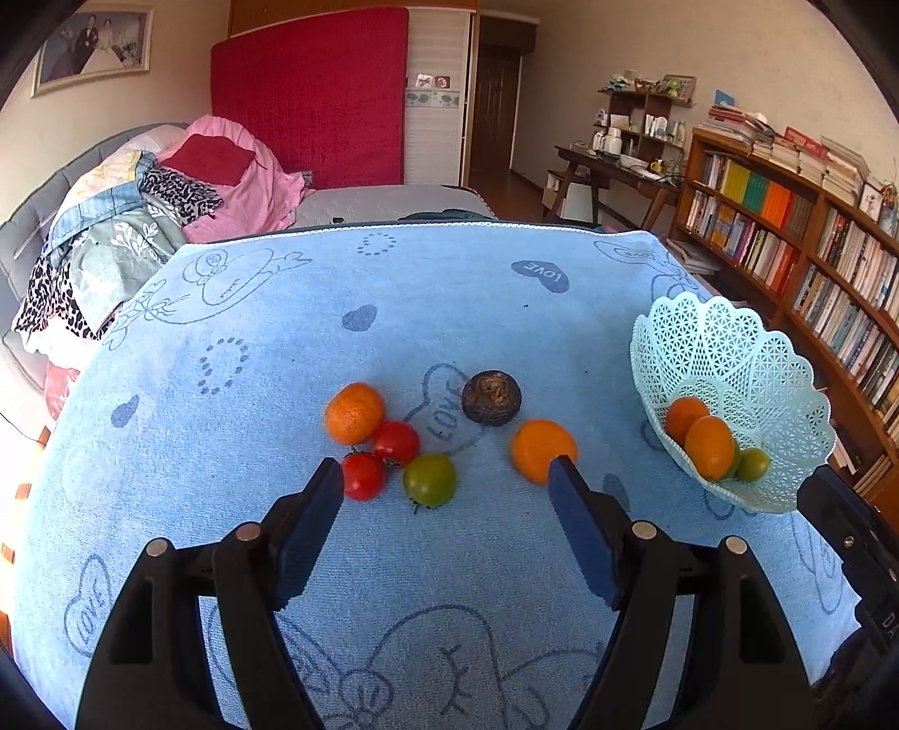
In the real world, how wide is the green tomato at pixel column 428, row 477?
[a] 5.3 centimeters
[b] 2.9 centimeters
=> b
Say how far the orange tomato at pixel column 681, row 414 is from the green tomato at pixel column 428, row 477.
[a] 18.2 centimeters
[b] 36.3 centimeters
=> a
